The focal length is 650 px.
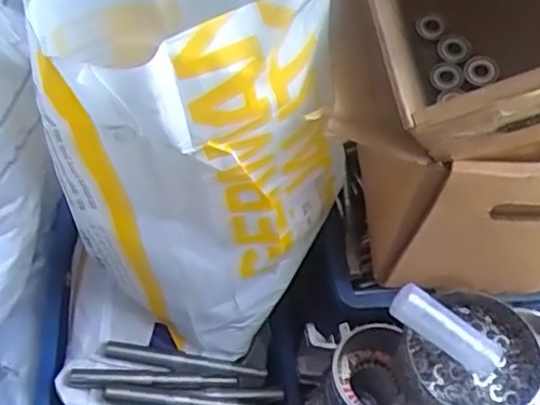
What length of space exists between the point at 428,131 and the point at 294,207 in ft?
0.606

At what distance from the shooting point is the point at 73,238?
0.845 meters

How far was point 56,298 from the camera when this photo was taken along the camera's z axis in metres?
0.841

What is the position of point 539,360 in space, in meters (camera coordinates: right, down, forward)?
(0.252, 0.148, 0.636)

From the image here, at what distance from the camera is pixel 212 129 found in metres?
0.485

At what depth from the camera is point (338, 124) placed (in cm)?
50.1

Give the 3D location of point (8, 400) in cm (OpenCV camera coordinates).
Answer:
(-30.8, 23.2, 76.0)

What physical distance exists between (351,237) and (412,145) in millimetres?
202

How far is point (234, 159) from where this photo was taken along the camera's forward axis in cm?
52.1

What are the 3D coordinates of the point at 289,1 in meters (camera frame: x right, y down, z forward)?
(0.013, -0.138, 0.445)

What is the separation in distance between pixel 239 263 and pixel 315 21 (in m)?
0.255

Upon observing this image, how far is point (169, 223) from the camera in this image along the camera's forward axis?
609mm

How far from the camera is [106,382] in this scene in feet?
2.394

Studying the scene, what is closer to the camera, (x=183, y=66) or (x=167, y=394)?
(x=183, y=66)

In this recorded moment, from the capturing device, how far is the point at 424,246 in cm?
60.7

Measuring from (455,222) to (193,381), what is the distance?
1.154ft

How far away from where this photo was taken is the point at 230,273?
653 millimetres

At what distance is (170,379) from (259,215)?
0.859ft

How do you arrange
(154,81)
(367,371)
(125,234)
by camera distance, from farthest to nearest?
(367,371) → (125,234) → (154,81)

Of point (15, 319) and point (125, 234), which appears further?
point (15, 319)

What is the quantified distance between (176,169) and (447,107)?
218mm

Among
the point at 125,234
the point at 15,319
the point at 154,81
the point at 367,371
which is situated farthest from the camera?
the point at 15,319

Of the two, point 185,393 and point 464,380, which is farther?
point 185,393
